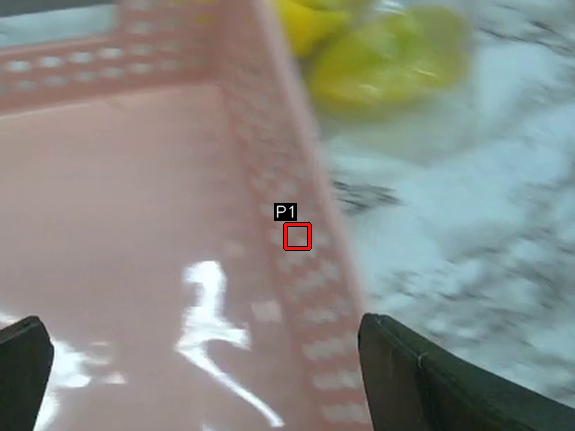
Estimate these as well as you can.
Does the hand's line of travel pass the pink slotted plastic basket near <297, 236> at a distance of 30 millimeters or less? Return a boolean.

False

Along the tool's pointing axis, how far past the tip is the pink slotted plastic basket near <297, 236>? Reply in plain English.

In the pointing direction, the distance still to close between the jaws and the pink slotted plastic basket near <297, 236> is 93 millimeters.

